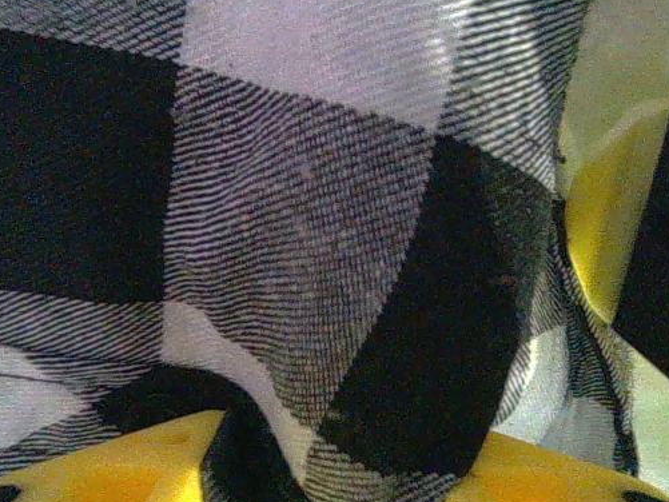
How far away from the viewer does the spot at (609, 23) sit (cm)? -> 11.9
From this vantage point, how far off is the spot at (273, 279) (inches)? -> 3.3
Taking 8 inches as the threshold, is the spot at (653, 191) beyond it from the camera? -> No.
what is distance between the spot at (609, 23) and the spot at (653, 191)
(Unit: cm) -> 5.5
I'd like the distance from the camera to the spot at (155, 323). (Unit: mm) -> 105
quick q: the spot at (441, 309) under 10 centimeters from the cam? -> Yes.
